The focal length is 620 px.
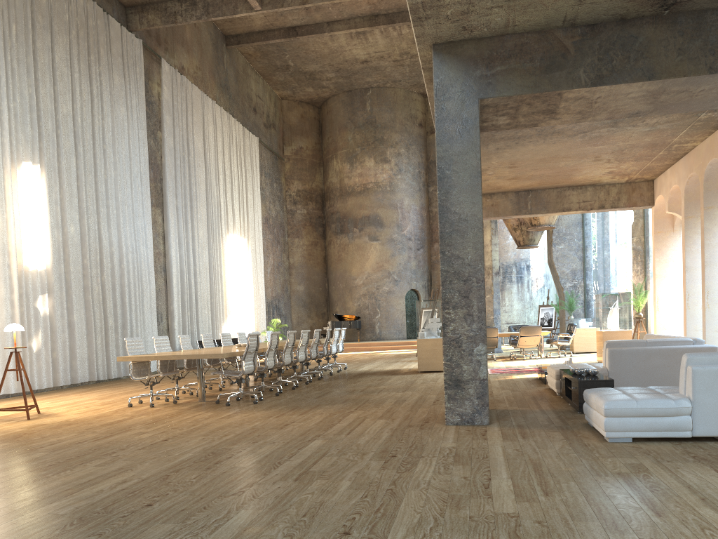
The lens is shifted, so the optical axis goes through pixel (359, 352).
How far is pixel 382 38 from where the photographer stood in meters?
22.7

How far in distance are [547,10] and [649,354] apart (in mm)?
4545

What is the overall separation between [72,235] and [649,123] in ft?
36.5

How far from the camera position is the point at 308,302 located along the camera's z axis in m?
29.1

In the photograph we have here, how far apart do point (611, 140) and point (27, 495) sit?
950cm

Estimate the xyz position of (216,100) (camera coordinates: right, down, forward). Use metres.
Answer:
(-4.87, -8.62, 21.03)

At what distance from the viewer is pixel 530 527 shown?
315 centimetres

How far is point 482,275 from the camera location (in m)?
6.21

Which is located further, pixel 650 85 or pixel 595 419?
pixel 650 85

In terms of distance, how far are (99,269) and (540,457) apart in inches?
472

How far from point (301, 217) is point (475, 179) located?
23419 mm

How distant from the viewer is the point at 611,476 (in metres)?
4.08

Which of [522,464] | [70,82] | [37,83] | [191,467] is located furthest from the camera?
[70,82]

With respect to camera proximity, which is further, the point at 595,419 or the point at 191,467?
the point at 595,419

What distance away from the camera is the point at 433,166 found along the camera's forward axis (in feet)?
94.8

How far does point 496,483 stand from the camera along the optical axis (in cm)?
403

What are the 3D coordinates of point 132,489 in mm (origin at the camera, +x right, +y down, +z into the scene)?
(-1560, 942, 4251)

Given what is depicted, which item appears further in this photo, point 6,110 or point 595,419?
point 6,110

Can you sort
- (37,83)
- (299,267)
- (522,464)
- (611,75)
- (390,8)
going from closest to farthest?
(522,464) < (611,75) < (37,83) < (390,8) < (299,267)

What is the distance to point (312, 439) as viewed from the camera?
5.86 m

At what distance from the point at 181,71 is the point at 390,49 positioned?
8.87 metres

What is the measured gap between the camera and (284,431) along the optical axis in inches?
250

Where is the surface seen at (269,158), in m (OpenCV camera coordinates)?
(-3.83, -8.32, 26.38)
